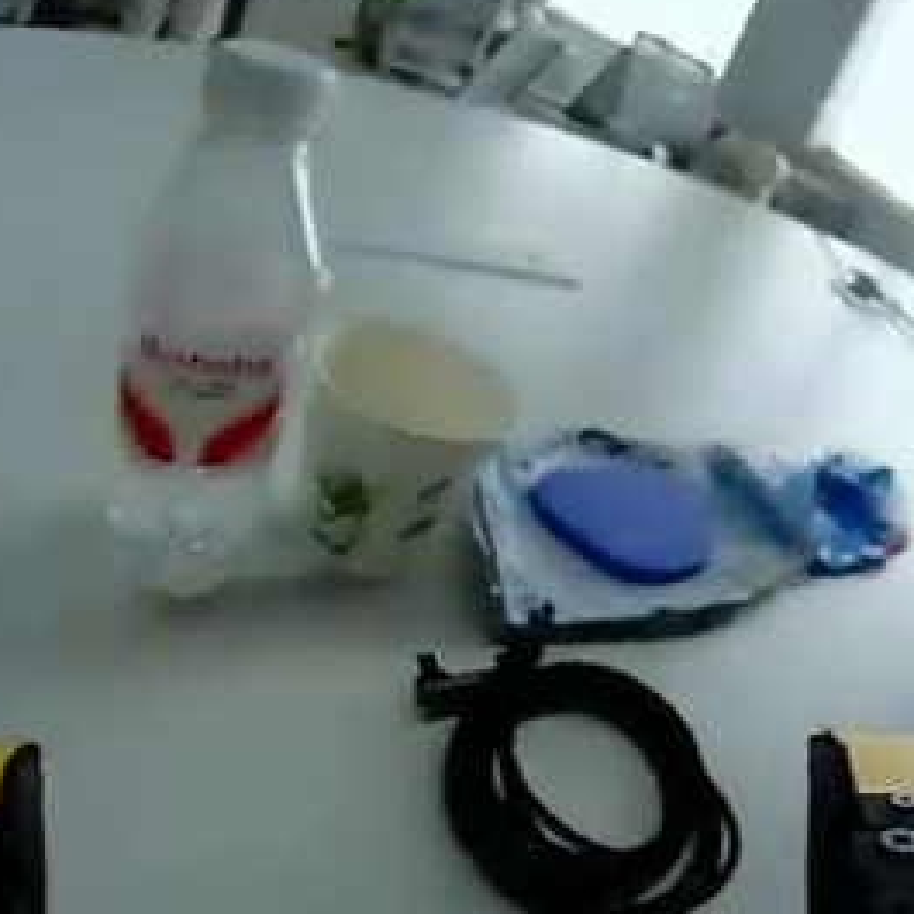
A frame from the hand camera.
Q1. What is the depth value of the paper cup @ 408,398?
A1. 0.281 metres

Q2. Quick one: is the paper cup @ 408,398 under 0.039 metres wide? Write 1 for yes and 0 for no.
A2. 0

